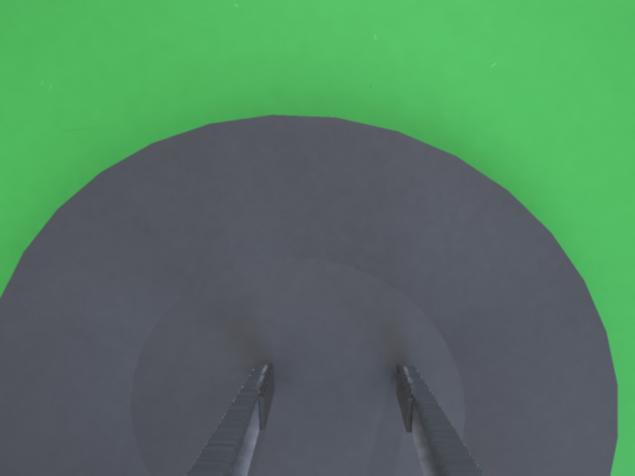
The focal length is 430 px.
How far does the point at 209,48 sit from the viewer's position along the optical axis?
0.14 m

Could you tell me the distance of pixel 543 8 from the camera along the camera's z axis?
13.9cm

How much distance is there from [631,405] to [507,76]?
133 millimetres

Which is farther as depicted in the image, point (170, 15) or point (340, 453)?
point (340, 453)

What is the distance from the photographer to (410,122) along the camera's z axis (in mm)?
148

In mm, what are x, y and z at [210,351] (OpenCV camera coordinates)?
(-41, 43, 162)

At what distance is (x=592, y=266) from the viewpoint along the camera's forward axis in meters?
0.15

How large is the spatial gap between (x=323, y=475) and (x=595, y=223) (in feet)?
0.46

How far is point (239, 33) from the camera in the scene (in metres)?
0.14

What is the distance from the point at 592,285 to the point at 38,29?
0.705 ft

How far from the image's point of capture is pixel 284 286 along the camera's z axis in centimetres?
15.6

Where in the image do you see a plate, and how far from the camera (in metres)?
(307, 296), 0.156 metres

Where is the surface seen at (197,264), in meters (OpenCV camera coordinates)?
(-0.043, 0.009, 0.153)

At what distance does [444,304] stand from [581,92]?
0.279 ft

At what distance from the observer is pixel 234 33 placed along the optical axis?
144mm

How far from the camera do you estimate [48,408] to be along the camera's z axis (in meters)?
0.16

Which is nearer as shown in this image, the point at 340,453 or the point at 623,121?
the point at 623,121
